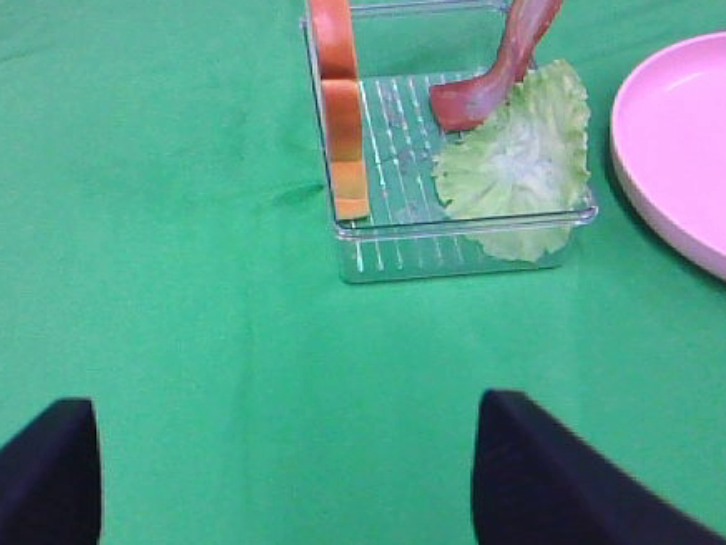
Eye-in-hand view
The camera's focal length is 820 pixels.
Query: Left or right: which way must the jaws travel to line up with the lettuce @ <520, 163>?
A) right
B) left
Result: A)
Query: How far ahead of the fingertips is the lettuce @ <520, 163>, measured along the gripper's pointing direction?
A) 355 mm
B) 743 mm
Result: A)
